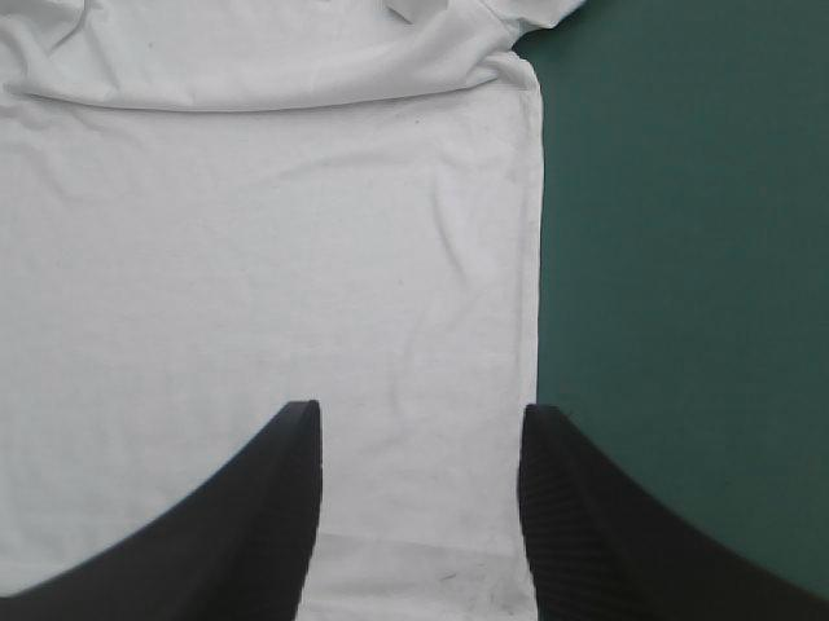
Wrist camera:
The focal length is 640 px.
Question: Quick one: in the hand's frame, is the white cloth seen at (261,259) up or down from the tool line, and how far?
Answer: It's 71 millimeters down in the gripper's frame.

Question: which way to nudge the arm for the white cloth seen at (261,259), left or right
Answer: I'd say left.

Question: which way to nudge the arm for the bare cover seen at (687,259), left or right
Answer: I'd say right.

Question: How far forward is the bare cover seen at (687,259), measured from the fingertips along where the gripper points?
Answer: Around 265 millimeters to go.

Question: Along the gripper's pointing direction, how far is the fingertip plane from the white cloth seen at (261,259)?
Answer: I'd say 319 millimeters.

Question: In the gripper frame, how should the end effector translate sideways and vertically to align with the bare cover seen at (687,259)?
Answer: It's 163 millimeters right and 52 millimeters down in the gripper's frame.

